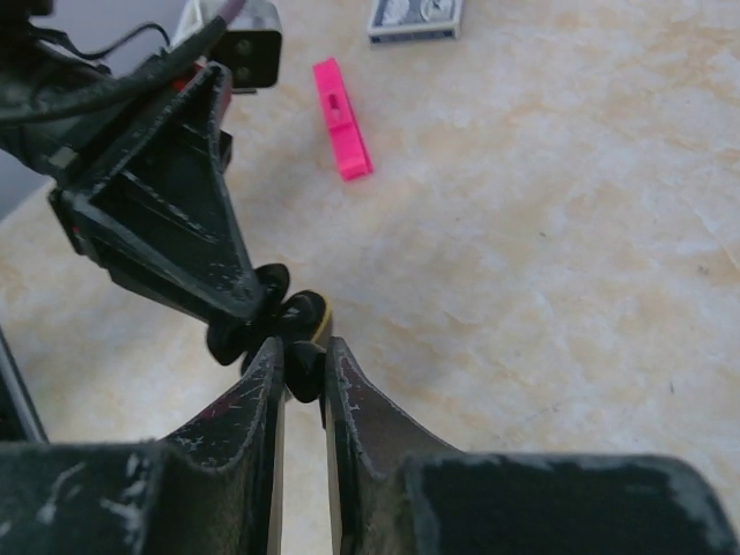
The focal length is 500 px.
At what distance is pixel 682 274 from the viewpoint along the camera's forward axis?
34.7cm

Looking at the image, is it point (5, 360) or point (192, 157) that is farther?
point (5, 360)

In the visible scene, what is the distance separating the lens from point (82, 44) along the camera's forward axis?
53.4 cm

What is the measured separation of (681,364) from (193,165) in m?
0.307

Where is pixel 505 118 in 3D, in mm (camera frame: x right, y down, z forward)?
(114, -135, 439)

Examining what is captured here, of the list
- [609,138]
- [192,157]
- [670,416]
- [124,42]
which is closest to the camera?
[192,157]

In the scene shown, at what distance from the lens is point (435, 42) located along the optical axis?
50.0cm

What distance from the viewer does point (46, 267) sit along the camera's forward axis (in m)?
0.485

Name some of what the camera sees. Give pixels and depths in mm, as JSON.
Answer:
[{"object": "tiny black earbud", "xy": [303, 372], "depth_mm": 162}]

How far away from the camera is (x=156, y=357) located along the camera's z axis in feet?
1.335

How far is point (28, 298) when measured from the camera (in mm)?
471

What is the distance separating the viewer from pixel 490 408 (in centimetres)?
33.4

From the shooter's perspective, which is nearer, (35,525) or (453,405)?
(35,525)

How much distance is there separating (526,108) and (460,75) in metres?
0.073

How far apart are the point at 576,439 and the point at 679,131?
0.248 meters

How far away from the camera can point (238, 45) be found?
0.258 m

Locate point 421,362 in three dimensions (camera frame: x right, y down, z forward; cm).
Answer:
(3.5, 6.0, 35.8)

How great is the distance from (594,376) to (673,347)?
50 millimetres
